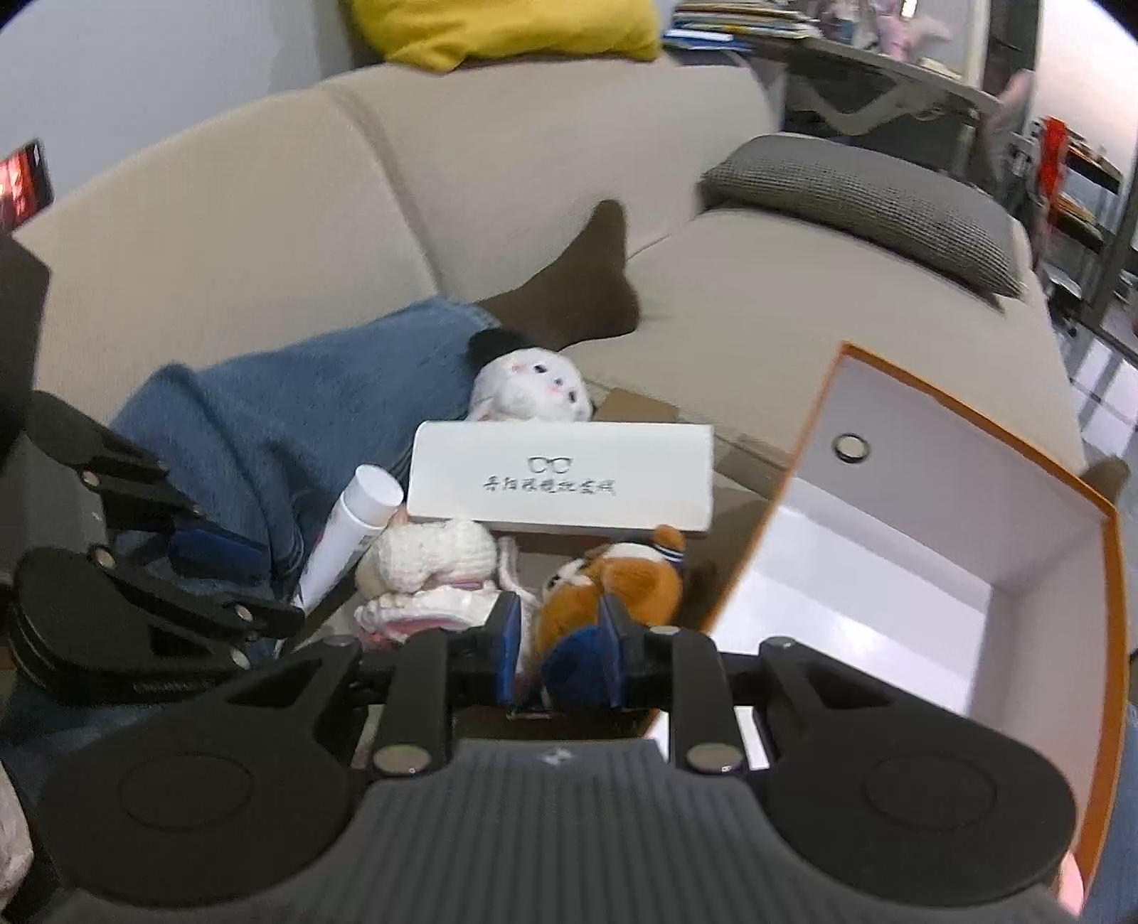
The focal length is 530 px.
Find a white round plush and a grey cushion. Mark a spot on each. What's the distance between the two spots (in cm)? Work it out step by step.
White round plush: at (530, 387), depth ≈ 30.9 cm
Grey cushion: at (867, 207), depth ≈ 60.3 cm
Offset across the image ≈ 55.8 cm
Depth offset = 60.3 - 30.9 = 29.4 cm
Straight-line distance = √(offset across the image² + depth offset²) = √(55.8² + 29.4²) = 63.1 cm
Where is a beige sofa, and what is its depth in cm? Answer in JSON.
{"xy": [249, 249], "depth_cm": 31.5}
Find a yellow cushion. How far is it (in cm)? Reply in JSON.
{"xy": [497, 28], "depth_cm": 39.0}
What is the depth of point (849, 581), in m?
0.297
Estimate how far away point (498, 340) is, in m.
0.331
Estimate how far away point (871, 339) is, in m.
0.477
